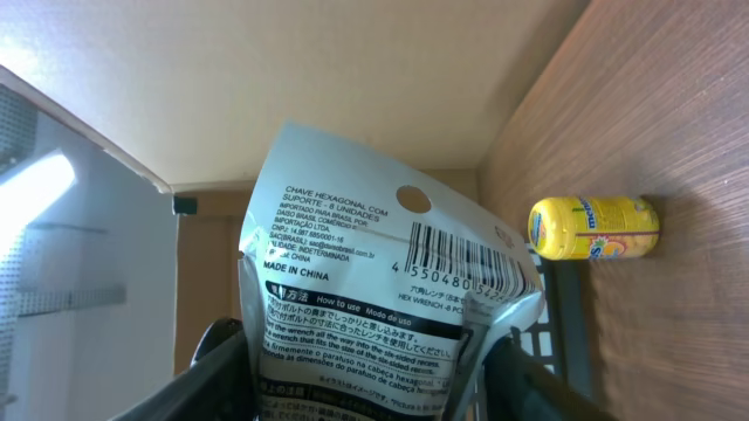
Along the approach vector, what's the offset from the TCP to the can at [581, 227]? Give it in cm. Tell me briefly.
Still 21.3 cm.
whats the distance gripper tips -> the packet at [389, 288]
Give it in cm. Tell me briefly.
It measures 2.4 cm.
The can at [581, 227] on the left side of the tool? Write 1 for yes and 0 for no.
0
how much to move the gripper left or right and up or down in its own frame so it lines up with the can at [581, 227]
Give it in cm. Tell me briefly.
You'd move 17.6 cm to the right and 7.5 cm down.
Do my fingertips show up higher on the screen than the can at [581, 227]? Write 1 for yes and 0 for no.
0.
